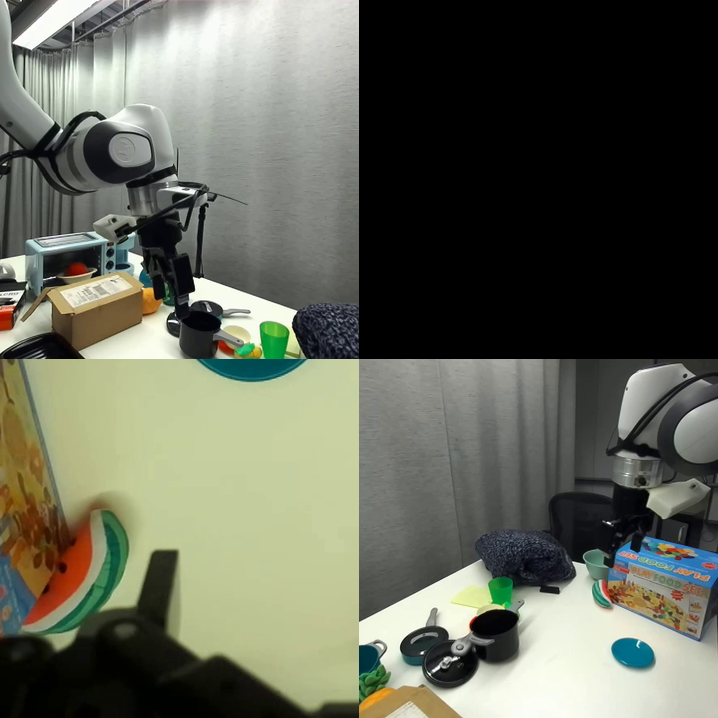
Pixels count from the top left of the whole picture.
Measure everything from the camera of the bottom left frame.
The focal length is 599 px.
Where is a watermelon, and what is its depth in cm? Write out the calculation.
Position in the image: (89, 580)
Endpoints: (58, 566), (109, 596)
Span in pixels = sqrt((109 - 58)^2 + (596 - 566)^2) = 59 px
True span: about 4.6 cm
Distance from the camera = focal length * true span / span in pixels = 599 * 4.6 / 59 = 46.7 cm
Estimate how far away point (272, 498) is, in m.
0.449
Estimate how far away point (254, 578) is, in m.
0.485
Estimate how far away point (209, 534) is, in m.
0.469
